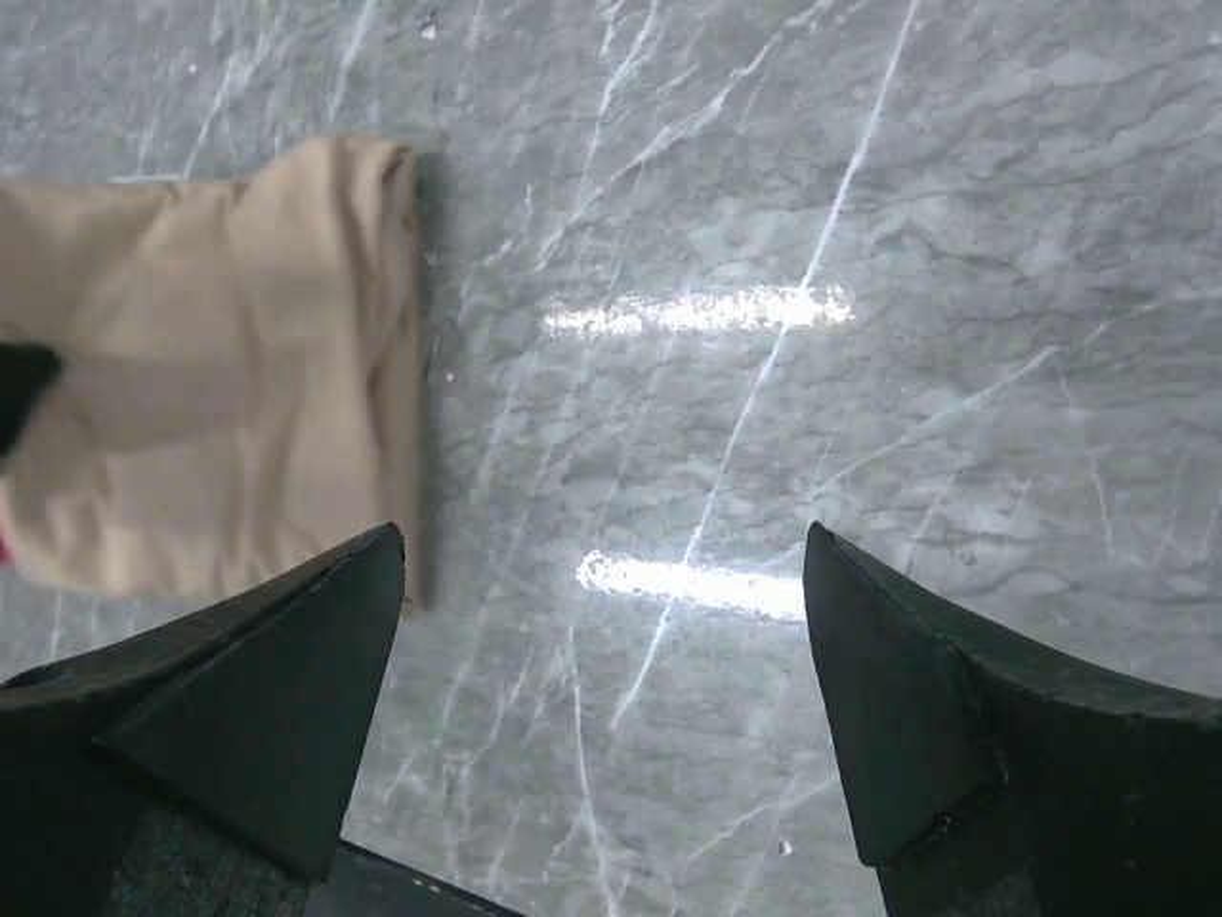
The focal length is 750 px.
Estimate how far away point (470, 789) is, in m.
0.364
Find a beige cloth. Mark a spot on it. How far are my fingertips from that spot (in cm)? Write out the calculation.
Where the fingertips would meet: at (599, 548), depth ≈ 14.9 cm
Beige cloth: at (226, 428), depth ≈ 36.7 cm
Ahead = object depth − fingertip depth = 36.7 − 14.9 = 21.8 cm
Right of the fingertips ≈ -19.2 cm
Down from the fingertips ≈ -3.1 cm
Total distance = √(ahead² + right² + down²) = √(21.8² + (-19.2)² + (-3.1)²) = 29.2 cm
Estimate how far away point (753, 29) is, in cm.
27.3
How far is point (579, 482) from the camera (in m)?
0.322
